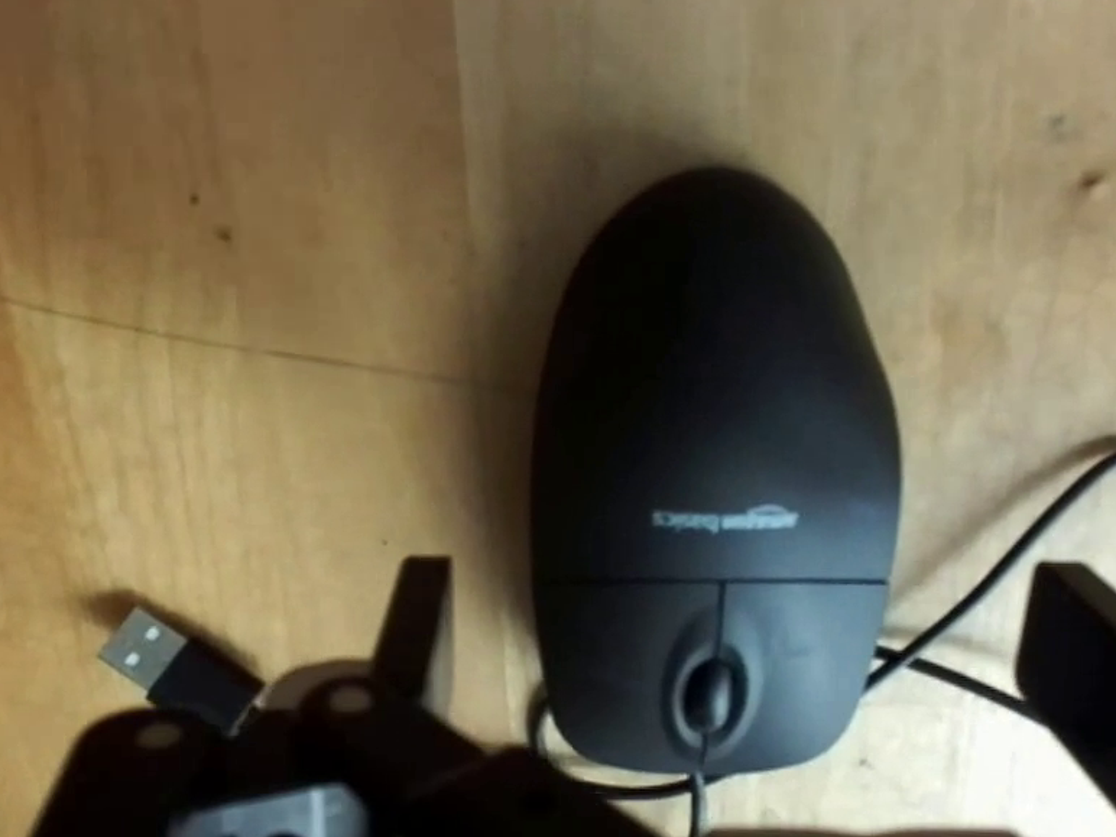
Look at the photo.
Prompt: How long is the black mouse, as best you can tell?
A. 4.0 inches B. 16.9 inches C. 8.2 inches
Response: A.

